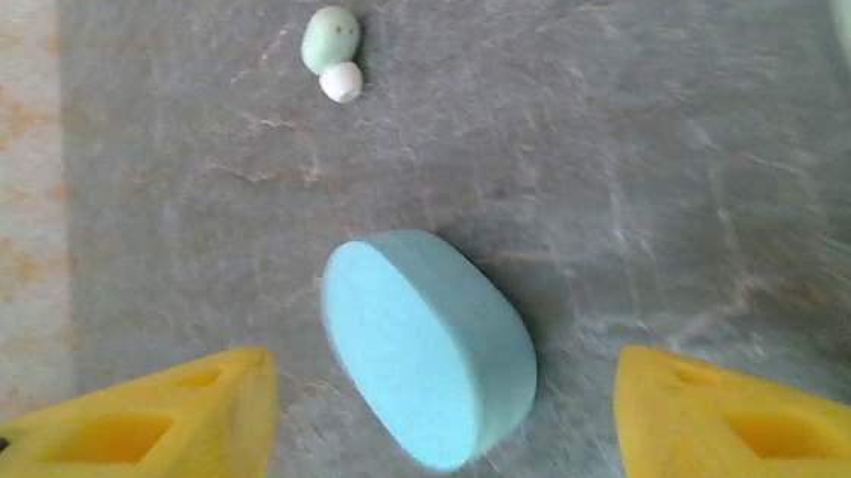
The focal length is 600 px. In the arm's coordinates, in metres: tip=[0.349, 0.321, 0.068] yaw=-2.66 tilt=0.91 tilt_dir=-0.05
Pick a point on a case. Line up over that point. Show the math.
Case: pixel (426, 346)
Spot straight below the gripper: (605, 313)
Offset right in the image ≈ -0.027 m
Offset up in the image ≈ -0.008 m
Image right, in the arm's axes = (cos(yaw), sin(yaw)) = (cos(-2.66), sin(-2.66)) = (-0.886, -0.463)
Image up, in the arm's axes = (-sin(yaw), cos(yaw)) = (0.463, -0.886)
Move = offset right × image right + offset up × image up = -0.027 × (-0.886, -0.463) + (-0.008) × (0.463, -0.886) = (0.020, 0.020) m
New position = tip + move = (0.349, 0.321) + (0.020, 0.020) = (0.369, 0.341) m
Length of the move = √(0.020² + 0.020²) = 0.028 m
Already lined up (within 0.02 m)? 0.028 ≥ 0.02, so no
